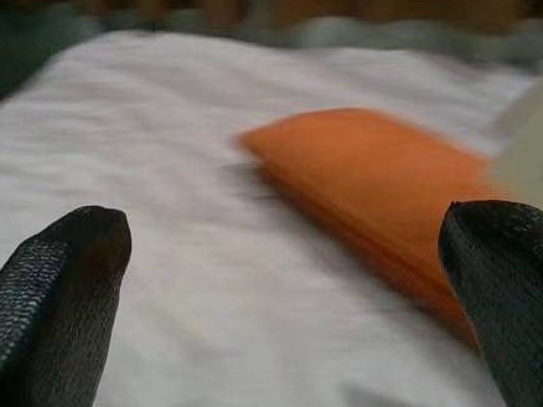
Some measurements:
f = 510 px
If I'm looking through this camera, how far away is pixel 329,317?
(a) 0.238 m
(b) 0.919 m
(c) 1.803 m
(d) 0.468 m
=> d
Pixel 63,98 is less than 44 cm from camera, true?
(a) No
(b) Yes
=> a
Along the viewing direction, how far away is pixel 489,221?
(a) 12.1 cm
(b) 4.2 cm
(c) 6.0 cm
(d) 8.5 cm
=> d
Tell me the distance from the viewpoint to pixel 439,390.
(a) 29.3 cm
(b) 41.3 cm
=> b
